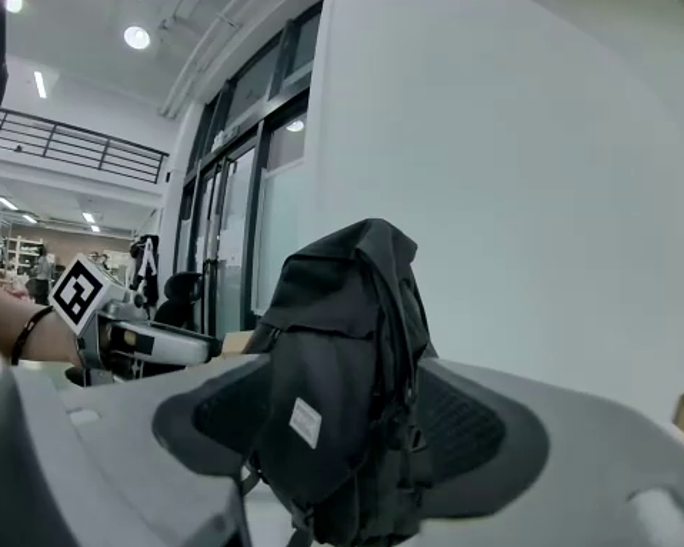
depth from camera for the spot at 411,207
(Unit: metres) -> Looking through the camera, the spot at 411,207 is about 0.697 m away.
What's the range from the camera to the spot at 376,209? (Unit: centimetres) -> The spot at 376,209 is at a depth of 77.4 cm.
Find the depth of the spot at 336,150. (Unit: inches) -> The spot at 336,150 is at a depth of 34.7 in.
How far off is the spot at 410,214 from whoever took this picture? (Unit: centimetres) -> In camera coordinates, the spot at 410,214 has a depth of 70.0 cm.
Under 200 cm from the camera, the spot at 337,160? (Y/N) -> Y
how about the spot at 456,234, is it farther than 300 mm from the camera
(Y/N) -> Y
